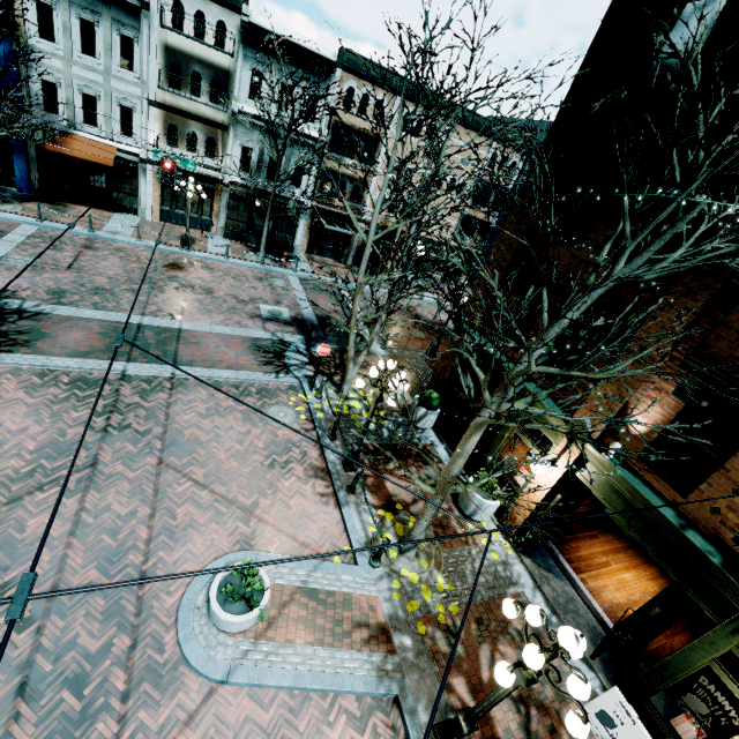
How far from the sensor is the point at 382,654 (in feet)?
22.7

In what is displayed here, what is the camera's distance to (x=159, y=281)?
54.6 ft

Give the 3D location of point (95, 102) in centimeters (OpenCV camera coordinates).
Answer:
(-1415, -1379, 1906)

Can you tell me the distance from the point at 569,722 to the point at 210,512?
7194 millimetres

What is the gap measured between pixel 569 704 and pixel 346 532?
5.44m

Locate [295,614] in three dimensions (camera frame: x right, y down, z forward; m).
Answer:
(-1.41, 4.66, 7.01)

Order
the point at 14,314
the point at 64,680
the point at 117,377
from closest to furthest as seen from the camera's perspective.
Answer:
the point at 64,680 < the point at 117,377 < the point at 14,314

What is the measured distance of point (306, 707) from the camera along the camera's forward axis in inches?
238

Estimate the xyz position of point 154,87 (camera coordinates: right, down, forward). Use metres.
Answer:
(-11.27, -14.78, 19.34)

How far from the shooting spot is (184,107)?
20.3m

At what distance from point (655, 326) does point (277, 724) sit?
377 inches

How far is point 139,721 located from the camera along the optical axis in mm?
5336

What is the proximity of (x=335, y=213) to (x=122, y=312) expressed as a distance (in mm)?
16404

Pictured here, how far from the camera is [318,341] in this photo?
16562 mm

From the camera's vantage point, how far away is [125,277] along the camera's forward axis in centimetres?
1593

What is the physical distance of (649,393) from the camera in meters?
7.39

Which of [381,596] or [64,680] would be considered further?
[381,596]

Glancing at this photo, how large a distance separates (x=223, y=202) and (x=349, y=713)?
2516 centimetres

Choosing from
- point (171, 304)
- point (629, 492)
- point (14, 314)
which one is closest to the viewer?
point (629, 492)

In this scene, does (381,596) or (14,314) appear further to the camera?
(14,314)

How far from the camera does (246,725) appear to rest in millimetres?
5645

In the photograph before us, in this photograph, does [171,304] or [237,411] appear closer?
[237,411]

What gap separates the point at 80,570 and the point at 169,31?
952 inches
